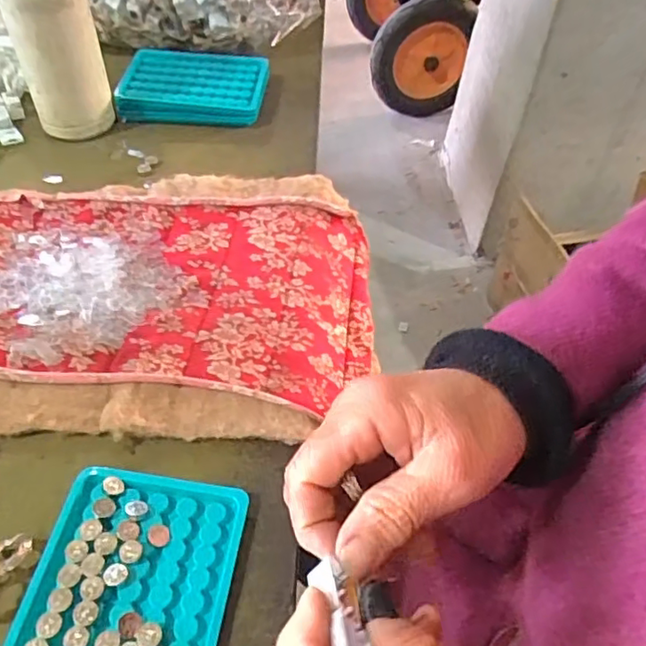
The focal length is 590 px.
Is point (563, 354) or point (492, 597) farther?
point (492, 597)

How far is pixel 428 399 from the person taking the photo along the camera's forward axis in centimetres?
25.3

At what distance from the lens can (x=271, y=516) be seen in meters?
0.30

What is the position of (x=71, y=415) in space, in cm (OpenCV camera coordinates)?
(-14.7, 5.4, 33.1)

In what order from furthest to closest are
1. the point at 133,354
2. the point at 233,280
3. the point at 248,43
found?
the point at 248,43
the point at 233,280
the point at 133,354

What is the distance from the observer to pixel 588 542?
0.907ft

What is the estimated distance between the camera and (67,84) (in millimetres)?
490

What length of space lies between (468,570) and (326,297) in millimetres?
197

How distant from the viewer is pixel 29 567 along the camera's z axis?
280mm

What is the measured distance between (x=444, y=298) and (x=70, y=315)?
1093 millimetres

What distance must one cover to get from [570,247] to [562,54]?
0.34 meters

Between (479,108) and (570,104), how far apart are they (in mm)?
286

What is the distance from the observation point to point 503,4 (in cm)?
122.7

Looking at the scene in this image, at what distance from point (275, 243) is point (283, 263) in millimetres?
21

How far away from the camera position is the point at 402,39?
166.7 centimetres

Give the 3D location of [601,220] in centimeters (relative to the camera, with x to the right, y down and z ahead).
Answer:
(59.6, -21.6, 135.2)

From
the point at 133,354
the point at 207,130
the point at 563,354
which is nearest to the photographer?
the point at 563,354

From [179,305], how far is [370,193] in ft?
4.42

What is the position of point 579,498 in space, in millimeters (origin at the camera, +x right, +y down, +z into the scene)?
(123, 85, 292)

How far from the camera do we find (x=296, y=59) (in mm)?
642

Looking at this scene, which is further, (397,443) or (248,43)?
(248,43)

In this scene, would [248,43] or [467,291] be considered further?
[467,291]

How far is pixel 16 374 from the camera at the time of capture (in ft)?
1.13
